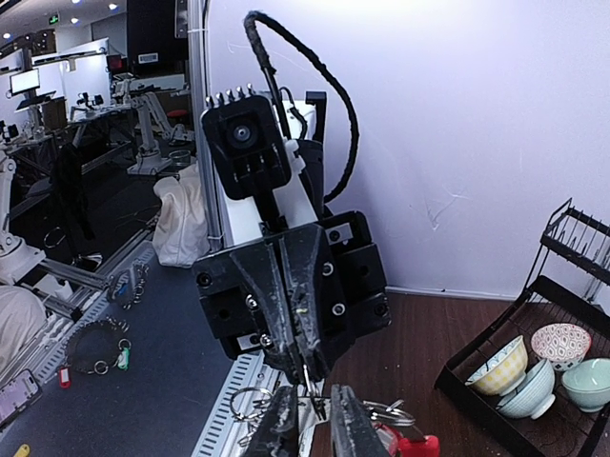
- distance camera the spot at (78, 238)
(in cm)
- About 203.3 cm.
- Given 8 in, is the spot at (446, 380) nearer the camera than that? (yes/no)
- no
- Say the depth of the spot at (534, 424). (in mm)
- 366 mm from the camera.
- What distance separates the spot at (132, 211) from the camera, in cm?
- I'd say 248.0 cm.
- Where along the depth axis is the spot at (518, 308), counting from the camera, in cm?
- It's roughly 58.7 cm from the lens.
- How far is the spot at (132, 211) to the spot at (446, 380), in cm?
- Estimated: 269.6 cm.
